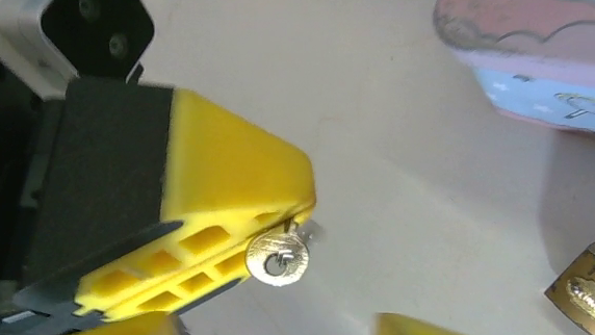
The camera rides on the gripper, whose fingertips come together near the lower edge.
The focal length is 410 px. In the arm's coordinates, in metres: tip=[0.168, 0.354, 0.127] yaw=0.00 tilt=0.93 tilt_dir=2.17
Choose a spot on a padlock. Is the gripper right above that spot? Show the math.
Padlock: at (583, 291)
Spot straight below the gripper: (427, 313)
Error right in the image ≈ 0.058 m
Error up in the image ≈ 0.010 m
Image right, in the arm's axes = (cos(yaw), sin(yaw)) = (cos(0.00), sin(0.00)) = (1.000, 0.000)
Image up, in the arm's axes = (-sin(yaw), cos(yaw)) = (0.000, 1.000)
Move = error right · image right + error up · image up = 0.058 · (1.000, 0.000) + 0.010 · (0.000, 1.000) = (0.058, 0.010) m
New position = tip + move = (0.168, 0.354) + (0.058, 0.010) = (0.226, 0.364) m
Length of the move = √(0.058² + 0.010²) = 0.059 m
Lined up (within 0.02 m)? 0.059 ≥ 0.02, so no
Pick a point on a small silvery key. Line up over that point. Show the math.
Small silvery key: at (280, 256)
Spot straight below the gripper: (427, 313)
Error right in the image ≈ 0.000 m
Error up in the image ≈ 0.018 m
Image right, in the arm's axes = (cos(yaw), sin(yaw)) = (cos(0.00), sin(0.00)) = (1.000, 0.000)
Image up, in the arm's axes = (-sin(yaw), cos(yaw)) = (0.000, 1.000)
Move = error right · image right + error up · image up = 0.000 · (1.000, 0.000) + 0.018 · (0.000, 1.000) = (0.000, 0.018) m
New position = tip + move = (0.168, 0.354) + (0.000, 0.018) = (0.168, 0.372) m
Length of the move = √(0.000² + 0.018²) = 0.018 m
Lined up to begin with (within 0.02 m)? 0.018 < 0.02, so yes
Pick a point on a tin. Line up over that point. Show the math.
Tin: at (531, 9)
Spot straight below the gripper: (427, 313)
Error right in the image ≈ 0.058 m
Error up in the image ≈ 0.086 m
Image right, in the arm's axes = (cos(yaw), sin(yaw)) = (cos(0.00), sin(0.00)) = (1.000, 0.000)
Image up, in the arm's axes = (-sin(yaw), cos(yaw)) = (0.000, 1.000)
Move = error right · image right + error up · image up = 0.058 · (1.000, 0.000) + 0.086 · (0.000, 1.000) = (0.058, 0.086) m
New position = tip + move = (0.168, 0.354) + (0.058, 0.086) = (0.226, 0.440) m
Length of the move = √(0.058² + 0.086²) = 0.104 m
Lined up to begin with (within 0.02 m)? 0.104 ≥ 0.02, so no
